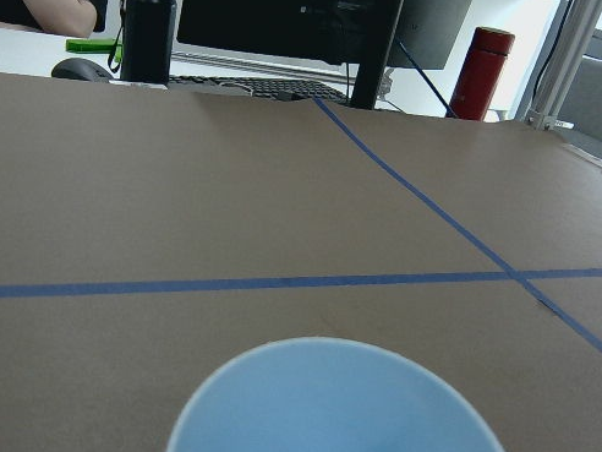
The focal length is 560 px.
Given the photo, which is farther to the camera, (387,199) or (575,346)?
(387,199)

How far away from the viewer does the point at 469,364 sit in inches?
12.77

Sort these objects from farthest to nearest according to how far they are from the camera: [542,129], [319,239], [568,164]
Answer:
1. [542,129]
2. [568,164]
3. [319,239]

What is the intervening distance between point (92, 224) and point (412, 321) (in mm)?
213

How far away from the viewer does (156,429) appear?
0.763ft

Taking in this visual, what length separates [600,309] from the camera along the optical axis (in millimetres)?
419

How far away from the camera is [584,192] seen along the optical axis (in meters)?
0.66

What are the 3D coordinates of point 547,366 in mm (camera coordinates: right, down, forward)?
(144, 82, 340)

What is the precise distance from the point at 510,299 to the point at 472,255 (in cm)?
5.6

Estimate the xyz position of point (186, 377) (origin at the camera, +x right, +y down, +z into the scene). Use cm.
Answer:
(-5.4, 7.1, 26.3)

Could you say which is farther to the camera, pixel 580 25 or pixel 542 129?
pixel 542 129

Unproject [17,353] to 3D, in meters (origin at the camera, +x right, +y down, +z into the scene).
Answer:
(-0.129, 0.058, 0.250)

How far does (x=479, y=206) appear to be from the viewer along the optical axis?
547mm

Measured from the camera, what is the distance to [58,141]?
0.47 meters

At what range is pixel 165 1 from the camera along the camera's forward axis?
0.76 m

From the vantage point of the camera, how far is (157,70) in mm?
801

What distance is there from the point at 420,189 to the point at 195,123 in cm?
23.8

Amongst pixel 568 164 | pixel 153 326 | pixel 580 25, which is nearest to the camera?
pixel 153 326

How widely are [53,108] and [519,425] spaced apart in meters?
0.47

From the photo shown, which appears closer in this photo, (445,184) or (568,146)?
(445,184)

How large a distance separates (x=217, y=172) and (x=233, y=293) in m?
0.18

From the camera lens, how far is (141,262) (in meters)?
0.34
